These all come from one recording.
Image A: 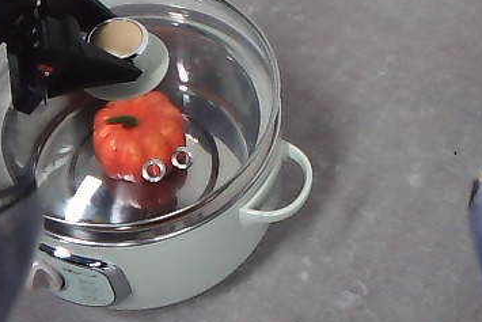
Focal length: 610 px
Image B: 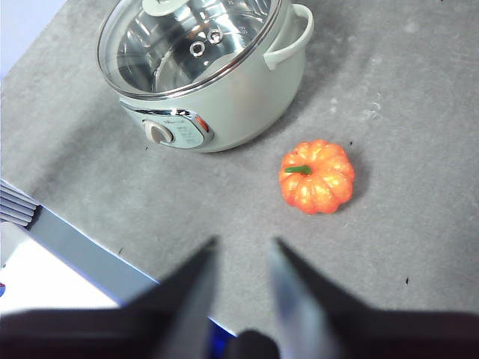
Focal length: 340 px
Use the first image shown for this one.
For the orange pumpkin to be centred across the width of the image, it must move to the right.
